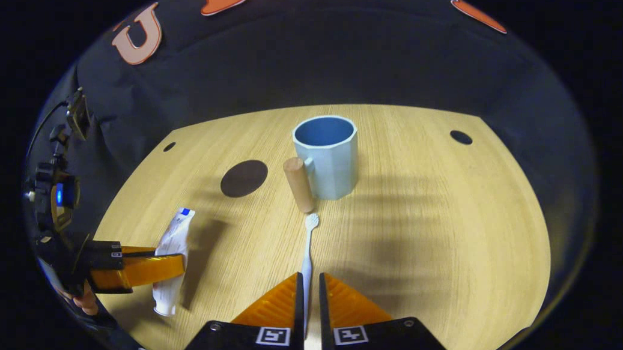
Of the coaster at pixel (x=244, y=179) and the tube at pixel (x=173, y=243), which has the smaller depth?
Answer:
tube
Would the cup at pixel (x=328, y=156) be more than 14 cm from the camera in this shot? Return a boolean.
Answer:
True
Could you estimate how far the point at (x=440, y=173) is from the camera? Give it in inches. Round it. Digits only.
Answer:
11
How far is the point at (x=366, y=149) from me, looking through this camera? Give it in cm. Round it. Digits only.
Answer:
34
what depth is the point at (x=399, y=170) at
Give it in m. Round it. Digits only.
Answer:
0.29
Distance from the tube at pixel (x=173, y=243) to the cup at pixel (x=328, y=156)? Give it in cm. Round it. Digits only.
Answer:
20
